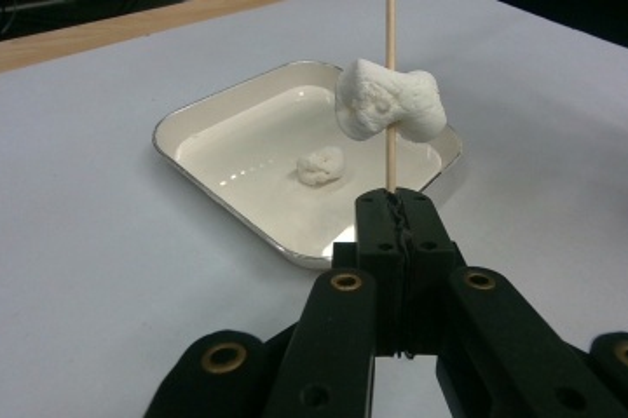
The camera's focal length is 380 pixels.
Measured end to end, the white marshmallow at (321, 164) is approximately three centimetres.
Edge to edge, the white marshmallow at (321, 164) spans two centimetres.
